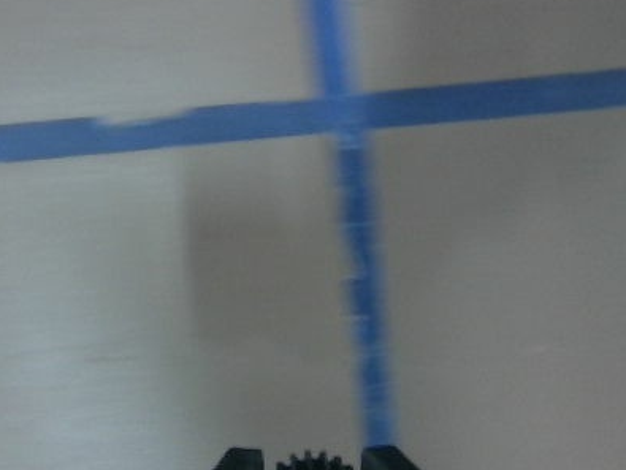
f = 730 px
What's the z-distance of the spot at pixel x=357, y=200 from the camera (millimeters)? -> 212 mm
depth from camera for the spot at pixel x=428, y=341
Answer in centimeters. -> 22.7 cm
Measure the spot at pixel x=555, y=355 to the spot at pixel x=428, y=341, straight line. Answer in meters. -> 0.039 m
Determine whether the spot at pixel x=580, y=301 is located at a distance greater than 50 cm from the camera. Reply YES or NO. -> NO
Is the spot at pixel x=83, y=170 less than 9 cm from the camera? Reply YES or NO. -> NO
